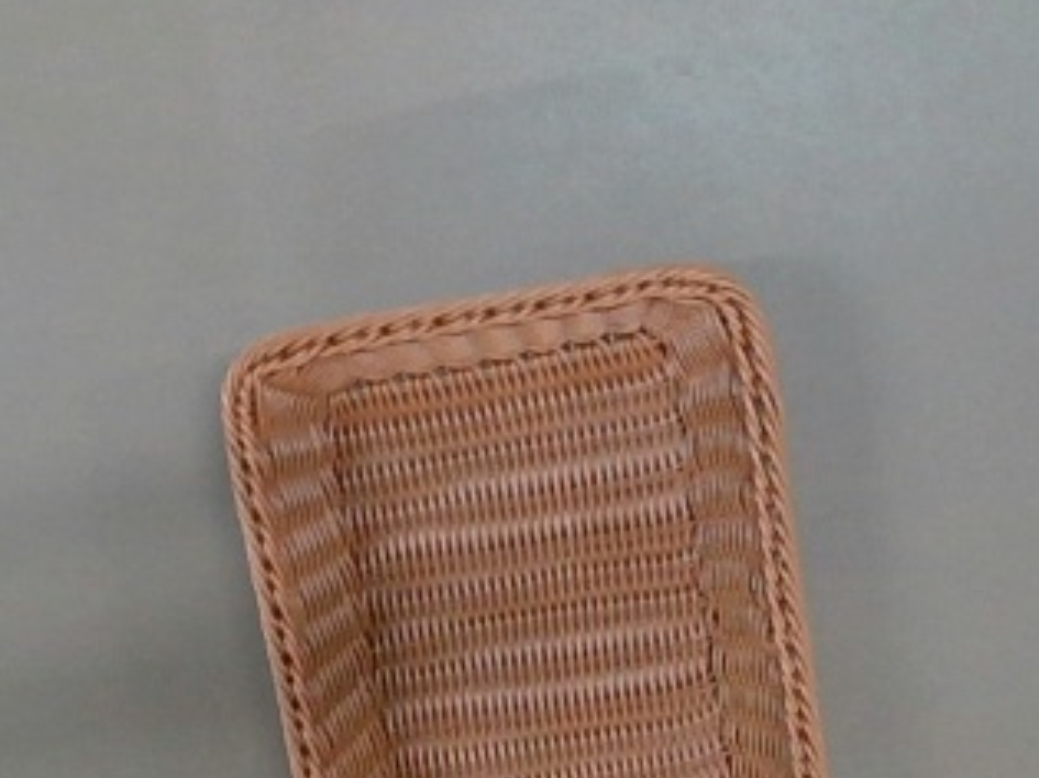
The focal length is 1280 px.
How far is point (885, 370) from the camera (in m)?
0.616
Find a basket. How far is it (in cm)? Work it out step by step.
Location: (516, 506)
Opposite edges: (280, 694), (800, 607)
Apparent span = sqrt((800 - 280)^2 + (694 - 607)^2) = 527 px
Real span: about 24.3 cm
Depth = focal length * real span / apparent span = 1280 * 24.3 / 527 = 59.0 cm
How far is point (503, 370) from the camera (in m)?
0.622
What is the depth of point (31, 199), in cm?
62.7
